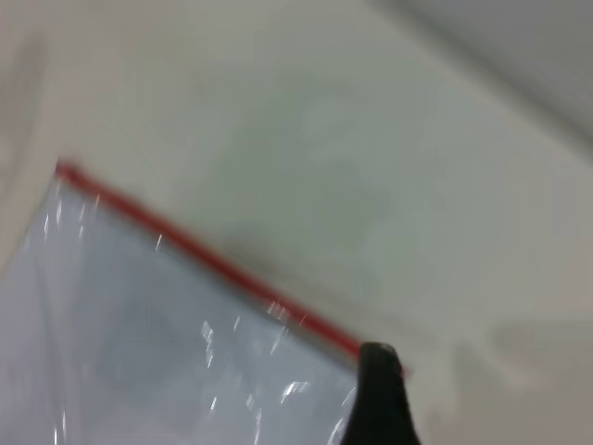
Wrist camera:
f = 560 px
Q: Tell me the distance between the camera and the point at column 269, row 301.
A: 406 mm
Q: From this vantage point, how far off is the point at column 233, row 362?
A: 405 mm
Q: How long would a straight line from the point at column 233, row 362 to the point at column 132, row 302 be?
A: 93 mm
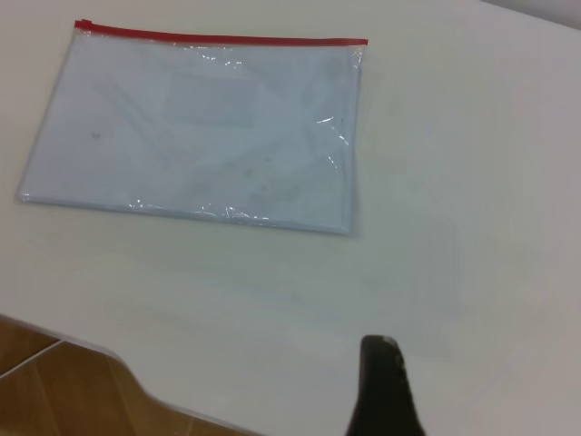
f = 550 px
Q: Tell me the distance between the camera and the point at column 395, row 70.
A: 622 mm
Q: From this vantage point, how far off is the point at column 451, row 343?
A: 479 mm
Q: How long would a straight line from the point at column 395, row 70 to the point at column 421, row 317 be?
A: 288 mm
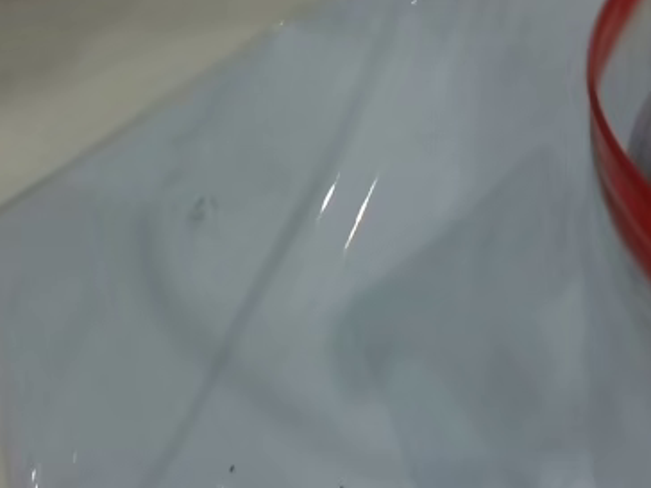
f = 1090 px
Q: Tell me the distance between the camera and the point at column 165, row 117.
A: 371 mm
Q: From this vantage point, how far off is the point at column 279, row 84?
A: 352 mm
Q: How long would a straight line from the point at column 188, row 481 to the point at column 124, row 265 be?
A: 83 mm
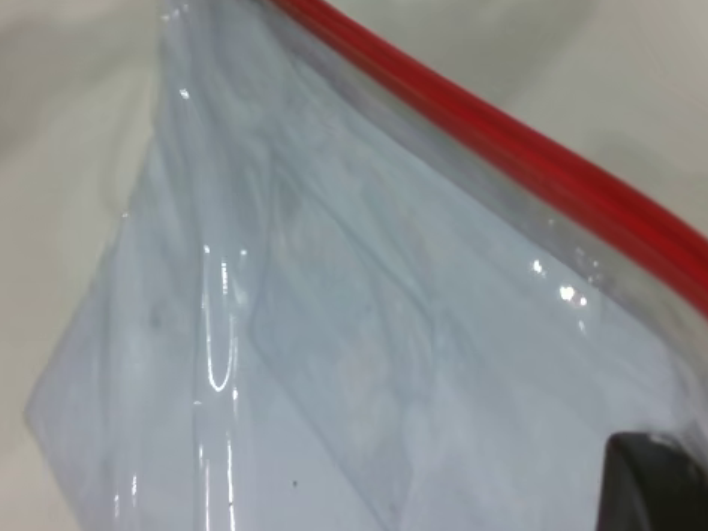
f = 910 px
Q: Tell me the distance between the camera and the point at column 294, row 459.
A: 275 mm
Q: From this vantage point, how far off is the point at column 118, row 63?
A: 477 mm
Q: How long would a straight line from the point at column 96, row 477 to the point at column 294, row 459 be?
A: 103 mm
